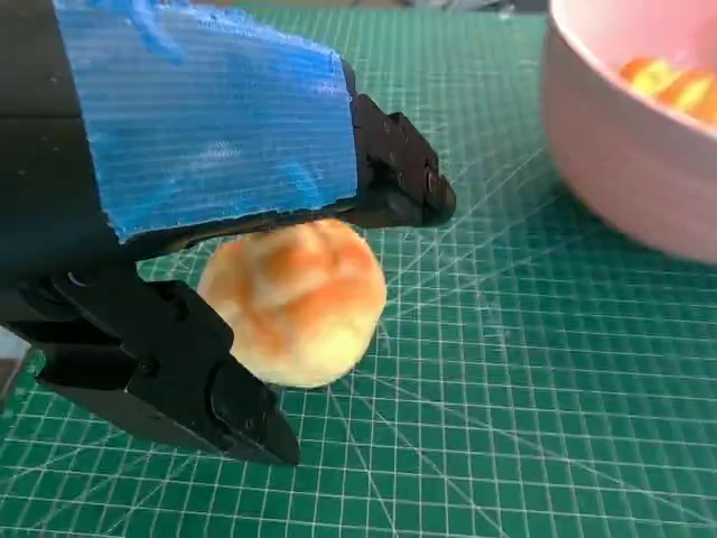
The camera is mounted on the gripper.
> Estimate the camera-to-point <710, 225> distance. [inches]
6.5 inches
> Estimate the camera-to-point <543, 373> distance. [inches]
7.5 inches
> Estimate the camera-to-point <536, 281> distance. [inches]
8.6 inches
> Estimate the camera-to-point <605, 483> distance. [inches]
6.5 inches
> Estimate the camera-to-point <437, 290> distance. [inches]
8.5 inches
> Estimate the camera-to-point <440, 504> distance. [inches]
6.3 inches
